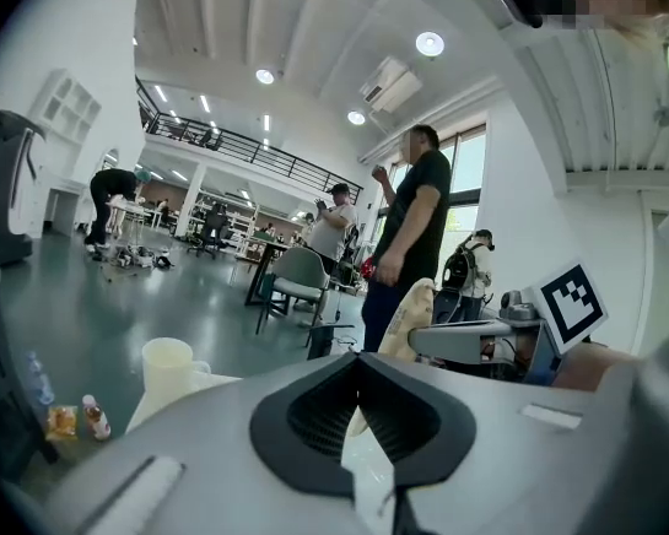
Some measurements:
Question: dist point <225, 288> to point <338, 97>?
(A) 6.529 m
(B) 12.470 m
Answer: A

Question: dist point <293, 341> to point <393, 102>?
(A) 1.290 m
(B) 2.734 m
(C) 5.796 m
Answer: C

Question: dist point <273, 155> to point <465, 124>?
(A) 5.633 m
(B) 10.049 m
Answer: A

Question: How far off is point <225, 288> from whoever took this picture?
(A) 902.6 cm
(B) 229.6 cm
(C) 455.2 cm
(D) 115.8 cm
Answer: B

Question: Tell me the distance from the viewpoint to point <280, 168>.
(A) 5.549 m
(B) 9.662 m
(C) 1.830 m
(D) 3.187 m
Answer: A

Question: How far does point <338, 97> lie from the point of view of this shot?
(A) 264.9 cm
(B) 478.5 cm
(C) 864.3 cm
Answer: B

